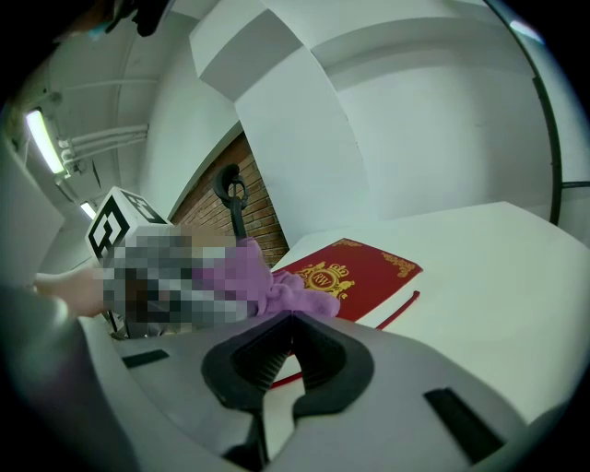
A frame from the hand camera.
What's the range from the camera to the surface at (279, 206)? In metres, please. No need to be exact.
0.60 metres

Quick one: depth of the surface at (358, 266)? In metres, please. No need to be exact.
0.18 metres

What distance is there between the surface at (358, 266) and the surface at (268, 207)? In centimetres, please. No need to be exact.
79 centimetres

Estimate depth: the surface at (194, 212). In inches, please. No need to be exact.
54 inches

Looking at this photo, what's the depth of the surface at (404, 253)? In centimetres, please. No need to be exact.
24 centimetres

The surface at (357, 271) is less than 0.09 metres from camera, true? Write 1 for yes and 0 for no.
0

